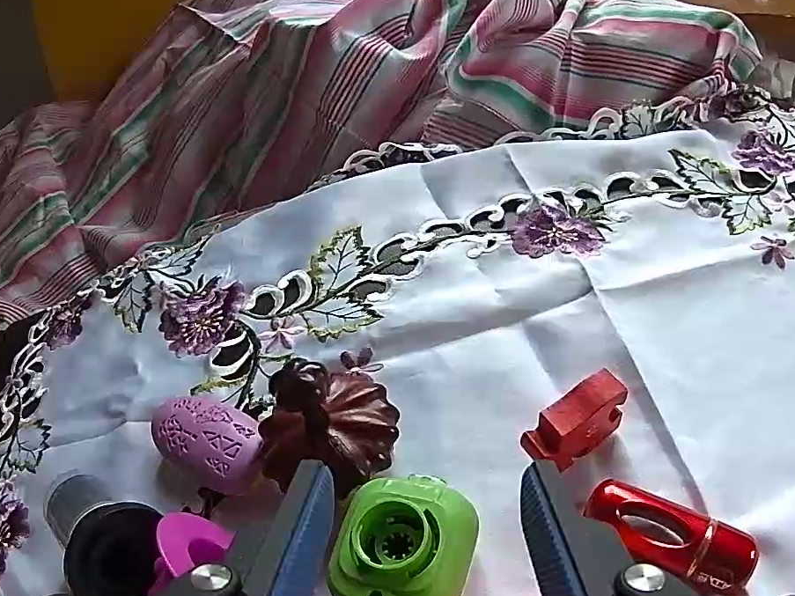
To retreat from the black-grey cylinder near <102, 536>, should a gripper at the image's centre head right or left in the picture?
right
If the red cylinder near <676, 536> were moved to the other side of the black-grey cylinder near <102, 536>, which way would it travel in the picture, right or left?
left
